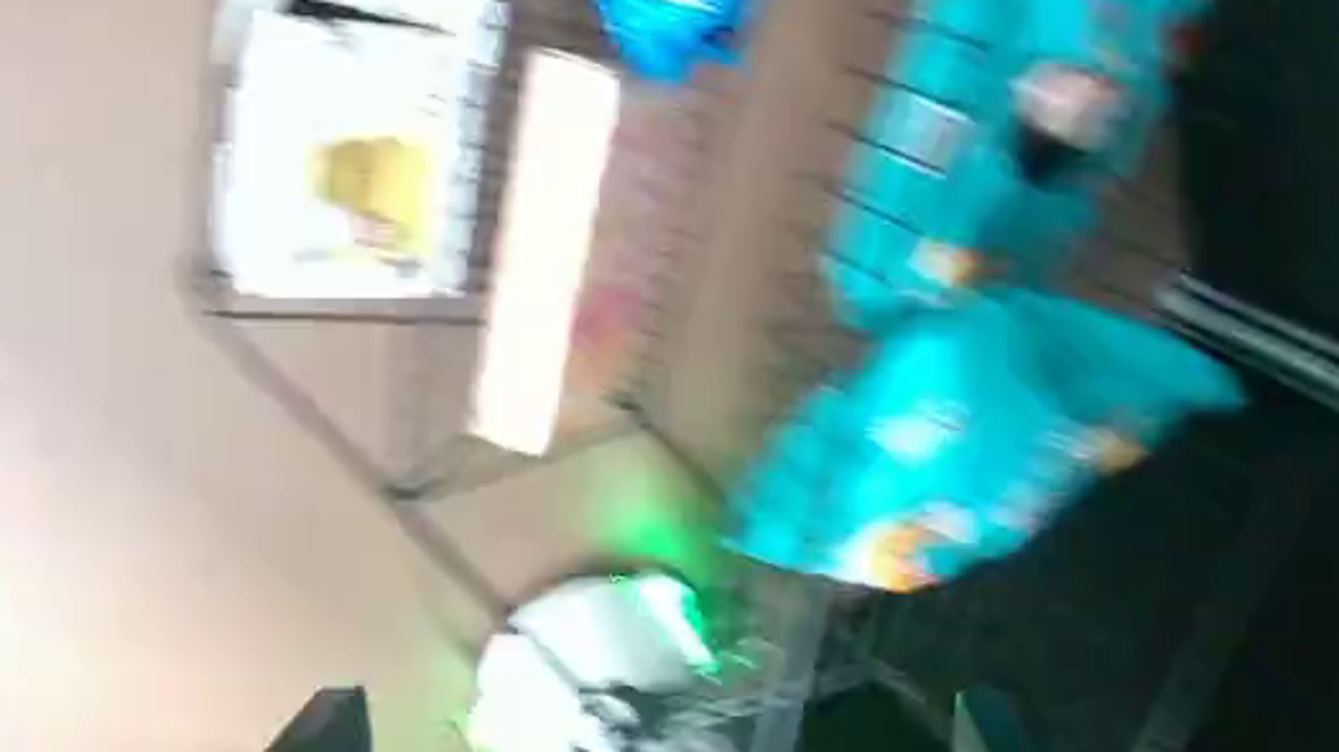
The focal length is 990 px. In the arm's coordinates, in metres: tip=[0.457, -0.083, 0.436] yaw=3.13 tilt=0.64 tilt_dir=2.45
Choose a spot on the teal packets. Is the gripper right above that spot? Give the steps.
Teal packets: pixel (965, 426)
Spot straight below the gripper: (292, 136)
Error right in the image ≈ 0.084 m
Error up in the image ≈ 0.008 m (as if seen from straight overhead; perspective puts the point's pixel below the landing spot)
Image right, in the arm's axes = (cos(yaw), sin(yaw)) = (cos(3.13), sin(3.13)) = (-1.000, 0.012)
Image up, in the arm's axes = (-sin(yaw), cos(yaw)) = (-0.012, -1.000)
Move = error right × image right + error up × image up = 0.084 × (-1.000, 0.012) + 0.008 × (-0.012, -1.000) = (-0.084, -0.007) m
Goal = tip + move = (0.457, -0.083) + (-0.084, -0.007) = (0.373, -0.090) m
Distance to move = √((-0.084)² + (-0.007)²) = 0.084 m
Lined up (within 0.02 m)? 0.084 ≥ 0.02, so no
